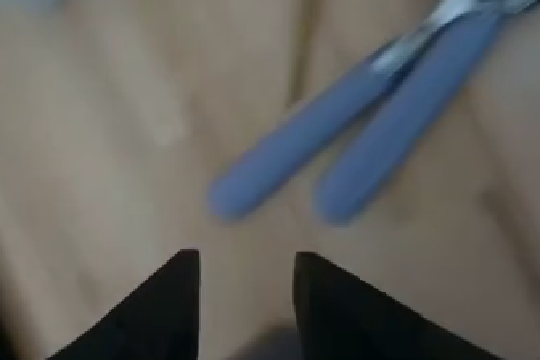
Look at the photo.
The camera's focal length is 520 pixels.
The lateral and vertical move bringing the gripper in line with the blue handle located at (375, 156) is 47 millimetres to the right and 4 millimetres up.
